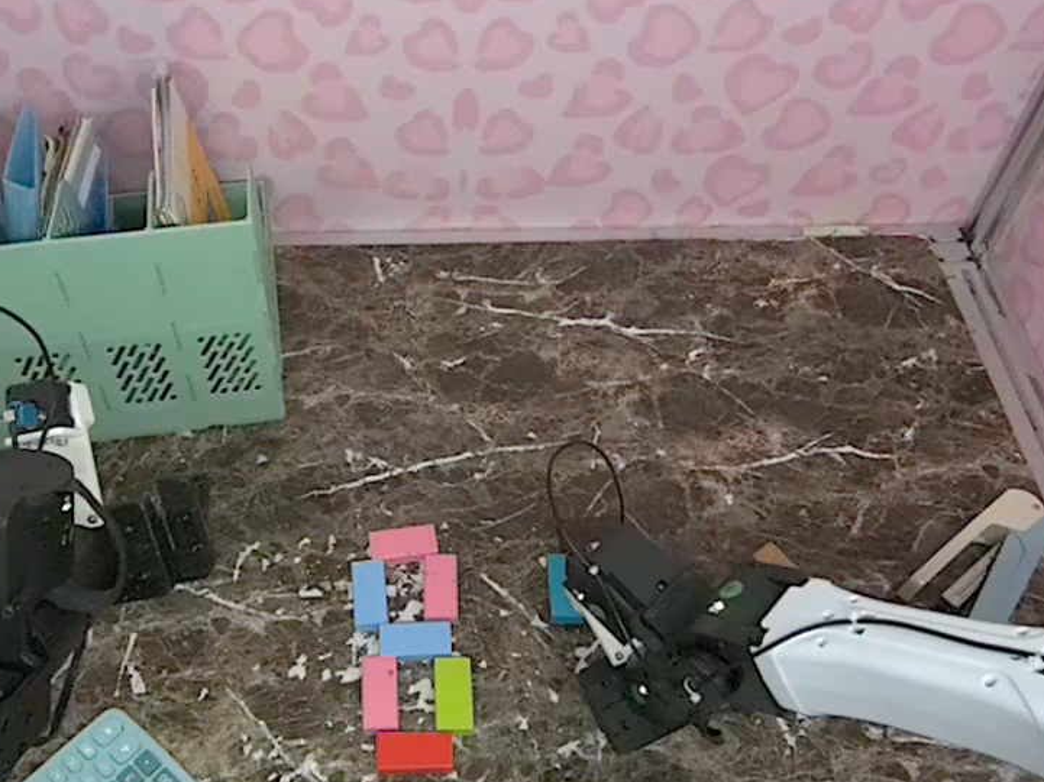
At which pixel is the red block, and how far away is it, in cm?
(406, 752), 86.7 cm
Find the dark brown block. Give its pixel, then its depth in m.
(605, 535), 0.724 m
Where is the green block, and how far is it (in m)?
(453, 679), 0.903 m
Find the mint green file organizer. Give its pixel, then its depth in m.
(171, 325), 0.954 m
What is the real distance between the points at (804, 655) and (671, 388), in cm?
52.5
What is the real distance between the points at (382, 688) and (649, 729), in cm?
22.2
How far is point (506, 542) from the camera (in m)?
0.992
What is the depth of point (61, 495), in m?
0.554
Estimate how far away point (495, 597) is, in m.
0.958
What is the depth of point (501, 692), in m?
0.902
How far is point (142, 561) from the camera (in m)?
0.663
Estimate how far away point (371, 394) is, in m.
1.101
